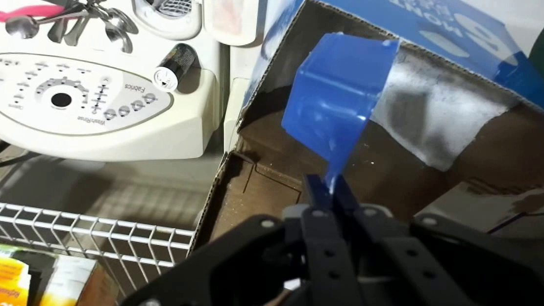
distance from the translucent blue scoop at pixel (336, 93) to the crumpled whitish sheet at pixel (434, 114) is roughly 379 mm
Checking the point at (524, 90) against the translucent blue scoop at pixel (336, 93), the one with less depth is the translucent blue scoop at pixel (336, 93).
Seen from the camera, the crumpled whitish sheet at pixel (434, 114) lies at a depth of 488 mm.
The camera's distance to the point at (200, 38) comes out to 585 mm.
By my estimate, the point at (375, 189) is 415 mm from the camera.
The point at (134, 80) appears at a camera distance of 605 mm.
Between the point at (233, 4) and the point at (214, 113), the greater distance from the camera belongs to the point at (214, 113).
